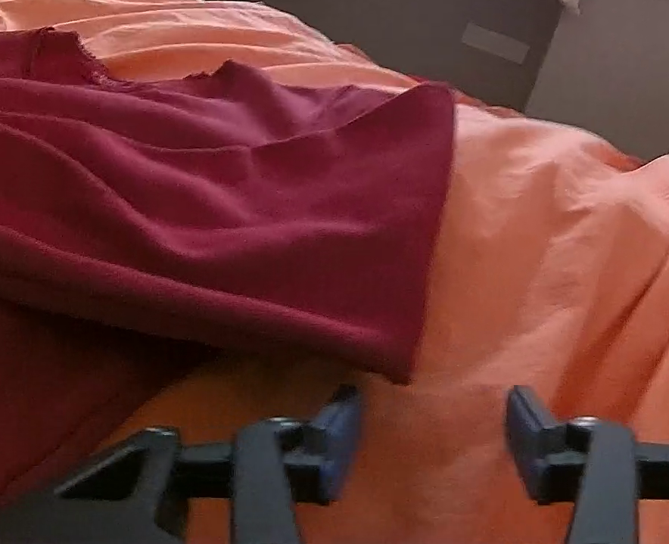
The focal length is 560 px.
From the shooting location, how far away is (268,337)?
0.137 m

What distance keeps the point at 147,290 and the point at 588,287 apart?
0.168m

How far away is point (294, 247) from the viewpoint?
0.624 ft

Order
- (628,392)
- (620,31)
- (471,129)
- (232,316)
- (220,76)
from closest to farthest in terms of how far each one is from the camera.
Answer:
(232,316) → (628,392) → (471,129) → (220,76) → (620,31)

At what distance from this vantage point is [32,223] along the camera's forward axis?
18.1 cm

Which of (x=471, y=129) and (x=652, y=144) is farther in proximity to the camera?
(x=652, y=144)

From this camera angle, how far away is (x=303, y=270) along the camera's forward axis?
18.8cm

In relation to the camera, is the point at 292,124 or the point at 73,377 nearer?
the point at 73,377

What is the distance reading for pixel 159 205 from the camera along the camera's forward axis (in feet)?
0.681

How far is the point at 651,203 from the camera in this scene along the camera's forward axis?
0.270 m

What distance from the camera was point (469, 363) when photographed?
19.5 cm

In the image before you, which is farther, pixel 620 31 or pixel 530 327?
pixel 620 31

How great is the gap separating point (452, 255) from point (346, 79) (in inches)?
13.40

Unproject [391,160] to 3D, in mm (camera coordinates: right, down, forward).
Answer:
(23, -47, 234)

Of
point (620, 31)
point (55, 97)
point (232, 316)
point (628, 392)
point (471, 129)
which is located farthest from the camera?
point (620, 31)

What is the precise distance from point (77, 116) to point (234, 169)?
9.4 centimetres

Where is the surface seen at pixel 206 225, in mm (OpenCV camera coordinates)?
(-48, -17, 207)

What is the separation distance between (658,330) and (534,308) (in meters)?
0.059

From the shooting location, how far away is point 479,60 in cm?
206.9

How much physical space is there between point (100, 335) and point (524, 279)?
6.33 inches

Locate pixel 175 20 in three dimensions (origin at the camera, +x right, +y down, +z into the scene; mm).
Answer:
(-176, -260, 538)

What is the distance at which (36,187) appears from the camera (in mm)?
188

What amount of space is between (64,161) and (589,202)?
232 mm
